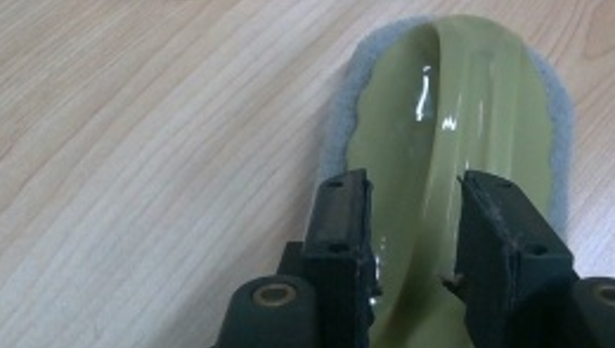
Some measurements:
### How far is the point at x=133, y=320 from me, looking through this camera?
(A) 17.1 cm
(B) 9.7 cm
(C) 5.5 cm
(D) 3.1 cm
(A)

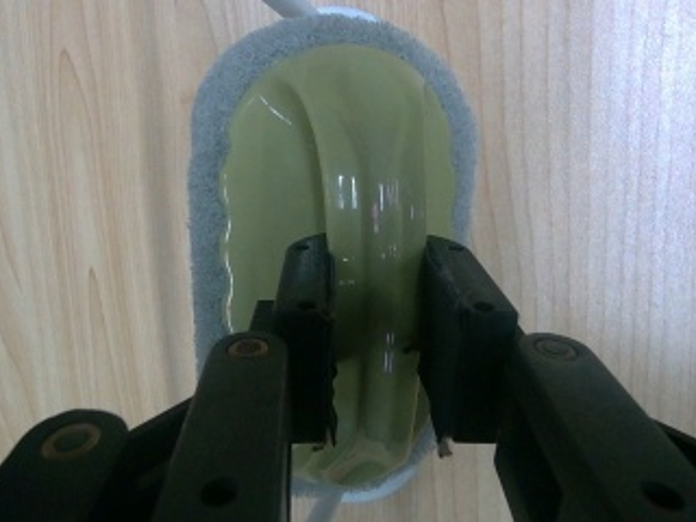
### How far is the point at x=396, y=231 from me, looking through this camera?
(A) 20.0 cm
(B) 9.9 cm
(B)

